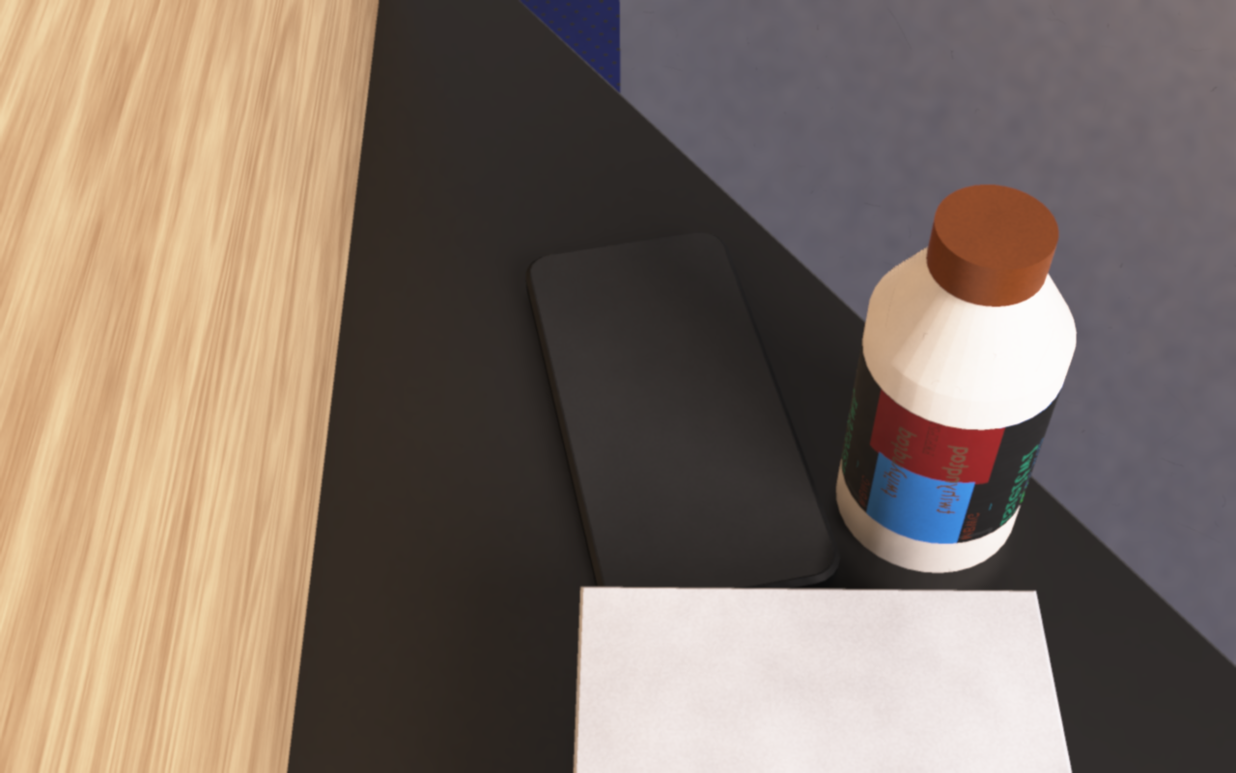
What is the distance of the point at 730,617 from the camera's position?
1.197 ft

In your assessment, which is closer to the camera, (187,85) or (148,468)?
(148,468)

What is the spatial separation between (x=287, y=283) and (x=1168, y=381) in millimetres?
551

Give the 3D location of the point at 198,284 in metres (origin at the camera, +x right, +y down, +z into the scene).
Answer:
(-0.091, -0.022, 0.315)

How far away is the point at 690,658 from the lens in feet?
1.173

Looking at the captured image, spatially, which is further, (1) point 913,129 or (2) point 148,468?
(1) point 913,129

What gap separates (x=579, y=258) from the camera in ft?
1.629

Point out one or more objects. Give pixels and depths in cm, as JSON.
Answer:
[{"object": "bottle", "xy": [956, 385], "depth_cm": 36.3}]

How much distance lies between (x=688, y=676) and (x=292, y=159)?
0.188 metres

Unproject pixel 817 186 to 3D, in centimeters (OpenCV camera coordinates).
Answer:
(13.8, -13.9, 100.3)

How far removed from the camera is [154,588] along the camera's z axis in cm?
27.7

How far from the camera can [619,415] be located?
1.483 ft

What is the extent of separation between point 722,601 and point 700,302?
5.57 inches

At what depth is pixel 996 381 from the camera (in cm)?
36.2

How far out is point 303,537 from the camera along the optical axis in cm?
41.7

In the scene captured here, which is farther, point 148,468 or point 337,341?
point 337,341

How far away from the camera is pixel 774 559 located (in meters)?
0.417

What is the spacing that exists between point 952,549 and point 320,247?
8.45 inches
